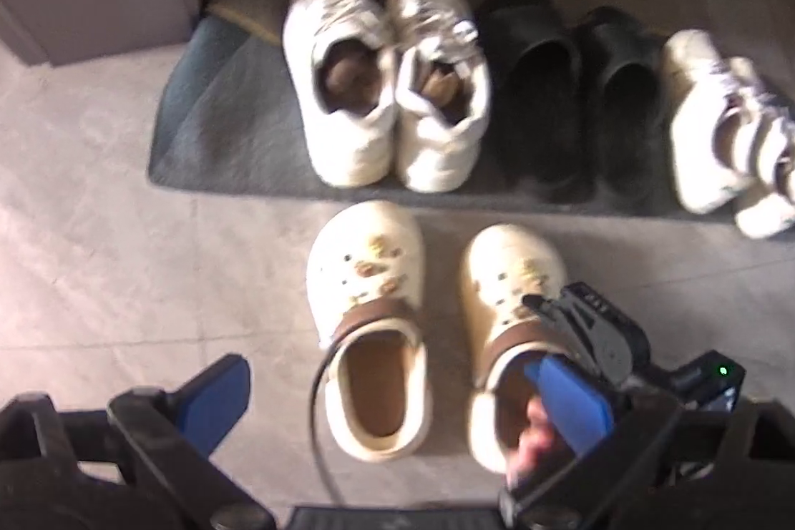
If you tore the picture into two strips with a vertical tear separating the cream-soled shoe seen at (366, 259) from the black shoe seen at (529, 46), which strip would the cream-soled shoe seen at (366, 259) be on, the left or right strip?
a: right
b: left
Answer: b
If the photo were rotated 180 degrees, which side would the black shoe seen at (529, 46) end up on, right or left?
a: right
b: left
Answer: b
